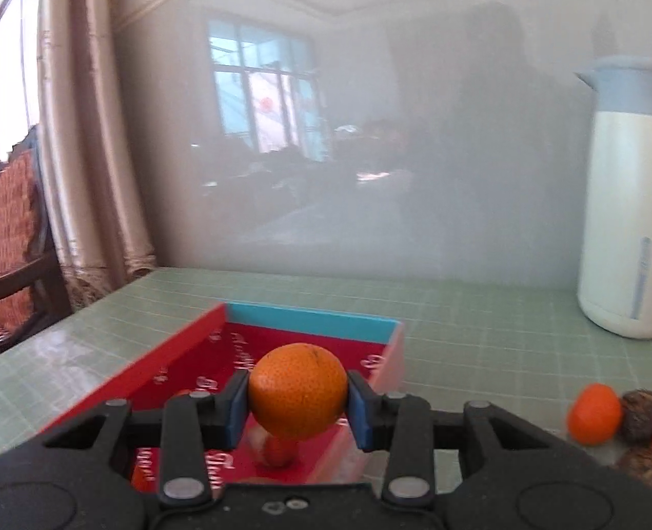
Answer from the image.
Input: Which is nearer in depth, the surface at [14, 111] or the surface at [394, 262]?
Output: The surface at [394, 262]
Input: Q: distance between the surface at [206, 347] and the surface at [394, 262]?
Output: 29.4 centimetres
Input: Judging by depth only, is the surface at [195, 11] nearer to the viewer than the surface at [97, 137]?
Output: Yes
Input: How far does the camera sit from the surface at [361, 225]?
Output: 52.8 centimetres
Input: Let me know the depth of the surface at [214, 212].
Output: 64.5 centimetres
